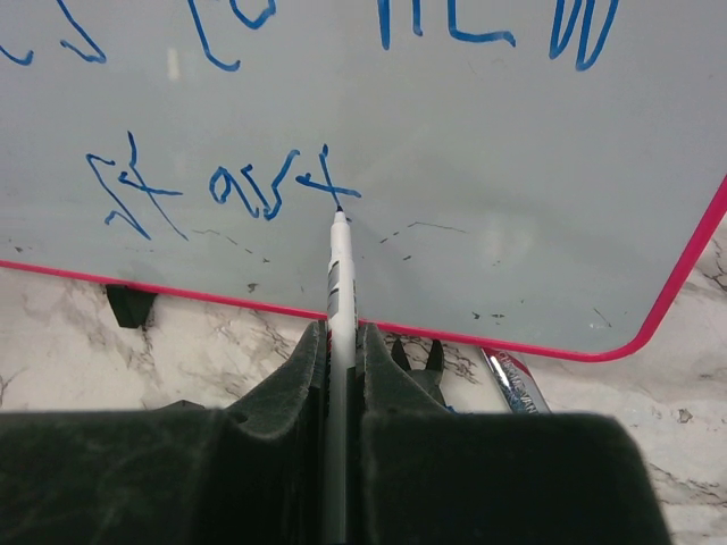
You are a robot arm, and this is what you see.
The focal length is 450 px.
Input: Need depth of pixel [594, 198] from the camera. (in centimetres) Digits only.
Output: 15.8
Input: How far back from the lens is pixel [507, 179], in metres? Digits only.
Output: 0.162
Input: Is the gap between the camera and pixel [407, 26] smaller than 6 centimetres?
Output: no
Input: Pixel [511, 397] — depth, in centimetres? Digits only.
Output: 23.1
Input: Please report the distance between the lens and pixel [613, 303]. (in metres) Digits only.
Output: 0.187
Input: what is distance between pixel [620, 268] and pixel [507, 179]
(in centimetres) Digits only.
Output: 6.0
